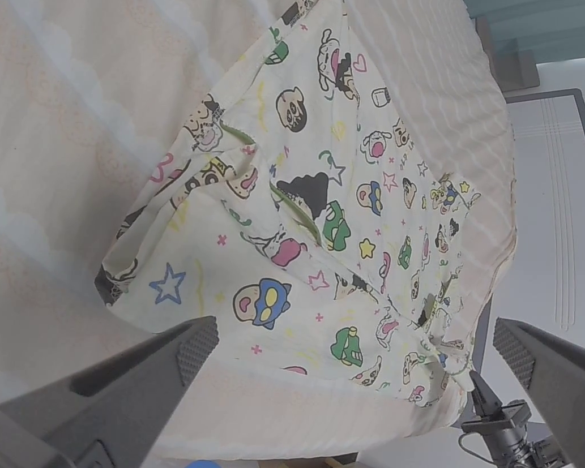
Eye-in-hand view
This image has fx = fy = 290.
Q1. In terms of depth, which comes first from the camera: the surface at <504, 178> or the surface at <368, 211>?
A1. The surface at <368, 211>

Q2. In terms of depth, which comes first from the camera: the surface at <104, 188> or the surface at <182, 108>?
A2. The surface at <104, 188>

Q3. In terms of depth, which comes first from the camera: the surface at <326, 335> or the surface at <444, 120>?
A3. The surface at <326, 335>

Q4. what is distance of the surface at <287, 360> to the camera
(Unit: centimetres)
A4. 24.2 centimeters

Q5. Now find how far the surface at <182, 108> is from the surface at <326, 335>. (Unit: centimetres)
A5. 22.8 centimeters

